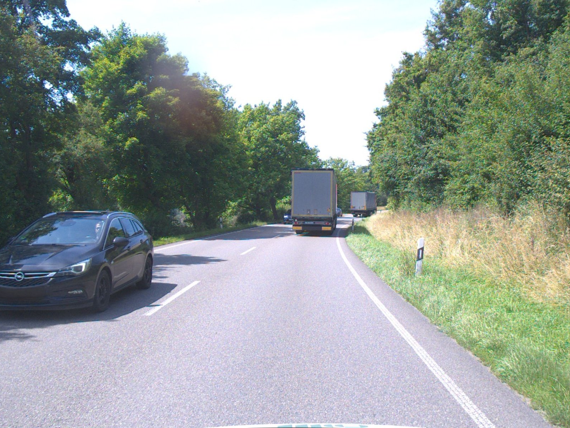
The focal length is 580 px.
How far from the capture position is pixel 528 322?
263 inches

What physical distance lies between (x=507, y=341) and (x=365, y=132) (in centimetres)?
5579

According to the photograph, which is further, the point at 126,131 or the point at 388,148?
the point at 388,148

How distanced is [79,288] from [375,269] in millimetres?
8447

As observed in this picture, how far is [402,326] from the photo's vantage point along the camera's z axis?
7.92m

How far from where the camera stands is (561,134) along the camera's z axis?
1508 centimetres

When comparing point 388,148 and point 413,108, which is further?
point 388,148

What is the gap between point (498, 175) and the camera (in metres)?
19.5

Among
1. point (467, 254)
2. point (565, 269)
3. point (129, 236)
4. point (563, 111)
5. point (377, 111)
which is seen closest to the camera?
point (565, 269)

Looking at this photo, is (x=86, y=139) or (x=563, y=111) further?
(x=86, y=139)

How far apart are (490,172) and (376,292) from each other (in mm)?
13257

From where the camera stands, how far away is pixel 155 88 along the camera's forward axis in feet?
111

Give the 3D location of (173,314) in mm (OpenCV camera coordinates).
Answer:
(-1650, 1416, 8530)

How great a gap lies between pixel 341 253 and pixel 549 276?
11978 mm

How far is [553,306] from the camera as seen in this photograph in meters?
8.18

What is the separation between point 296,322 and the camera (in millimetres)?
8028

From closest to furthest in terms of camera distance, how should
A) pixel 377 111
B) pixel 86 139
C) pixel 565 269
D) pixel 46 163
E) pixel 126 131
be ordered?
pixel 565 269
pixel 46 163
pixel 86 139
pixel 126 131
pixel 377 111

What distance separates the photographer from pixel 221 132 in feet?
129

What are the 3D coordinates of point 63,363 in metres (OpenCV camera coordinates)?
(-2.23, 1.43, 5.82)

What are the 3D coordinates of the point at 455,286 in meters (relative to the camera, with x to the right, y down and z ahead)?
(3.08, 1.24, 10.36)

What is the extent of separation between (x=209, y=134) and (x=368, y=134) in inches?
1080

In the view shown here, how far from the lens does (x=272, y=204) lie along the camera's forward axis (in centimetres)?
7425

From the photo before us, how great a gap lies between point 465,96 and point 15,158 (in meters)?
23.2
